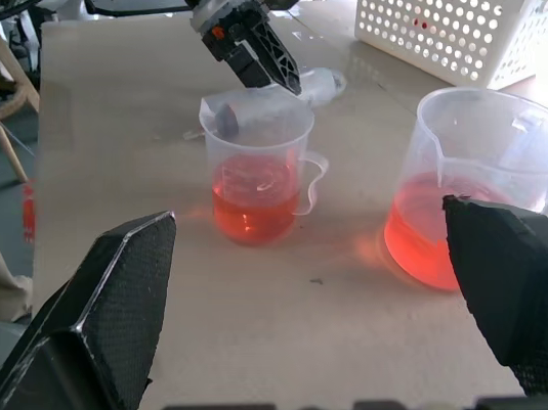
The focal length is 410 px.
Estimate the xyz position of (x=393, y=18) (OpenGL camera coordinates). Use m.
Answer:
(0.147, 0.228, -0.486)

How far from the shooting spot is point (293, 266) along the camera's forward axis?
0.275m

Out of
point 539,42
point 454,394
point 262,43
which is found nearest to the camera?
point 454,394

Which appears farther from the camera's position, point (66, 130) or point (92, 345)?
point (66, 130)

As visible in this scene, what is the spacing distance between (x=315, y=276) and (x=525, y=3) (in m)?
0.343

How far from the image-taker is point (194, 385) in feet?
0.703

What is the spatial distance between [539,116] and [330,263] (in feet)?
0.519

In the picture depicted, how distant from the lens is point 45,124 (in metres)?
0.387

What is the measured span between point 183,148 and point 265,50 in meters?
0.111

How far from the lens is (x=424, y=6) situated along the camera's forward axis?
451 mm

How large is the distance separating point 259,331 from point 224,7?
25.0 cm

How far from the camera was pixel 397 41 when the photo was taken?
49.7 centimetres

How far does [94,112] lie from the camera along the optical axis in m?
0.402

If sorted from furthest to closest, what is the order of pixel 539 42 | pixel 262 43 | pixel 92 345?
pixel 539 42 → pixel 262 43 → pixel 92 345

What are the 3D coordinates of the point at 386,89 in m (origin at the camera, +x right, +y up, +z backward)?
(0.130, 0.134, -0.461)

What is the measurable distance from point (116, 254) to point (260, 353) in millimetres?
176

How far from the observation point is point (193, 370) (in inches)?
8.66

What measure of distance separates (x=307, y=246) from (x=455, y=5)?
1.090ft

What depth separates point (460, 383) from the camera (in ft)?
0.724

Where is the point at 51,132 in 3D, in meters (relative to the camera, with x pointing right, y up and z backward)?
(-0.212, 0.070, -0.377)

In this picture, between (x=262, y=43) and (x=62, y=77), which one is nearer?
(x=262, y=43)

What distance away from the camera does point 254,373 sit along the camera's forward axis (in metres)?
0.221
